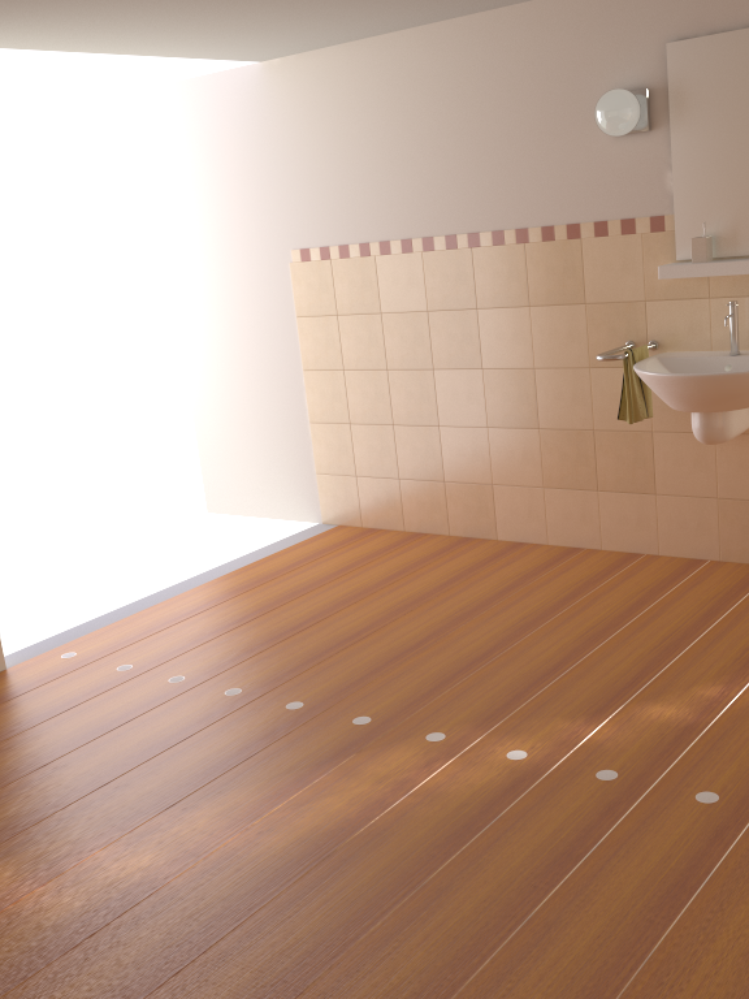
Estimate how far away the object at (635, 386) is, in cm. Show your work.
Endpoints: (632, 347), (635, 423)
Real size ~ 29.9 cm
Apparent size = sqrt((635 - 632)**2 + (423 - 347)**2) = 76 px
Focal length ~ 1150 px
Depth = focal length * real size / apparent size = 1150 * 29.9 / 76 = 452.4 cm
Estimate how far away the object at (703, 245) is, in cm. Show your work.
Endpoints: (702, 224), (702, 262)
Real size ~ 14.6 cm
Apparent size = 262 - 224 = 38 px
Depth = focal length * real size / apparent size = 1150 * 14.6 / 38 = 441.8 cm
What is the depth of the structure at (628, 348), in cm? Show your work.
Endpoints: (596, 357), (657, 341)
Real size ~ 25.0 cm
Apparent size = sqrt((657 - 596)**2 + (357 - 341)**2) = 63 px
Depth = focal length * real size / apparent size = 1150 * 25.0 / 63 = 456.3 cm
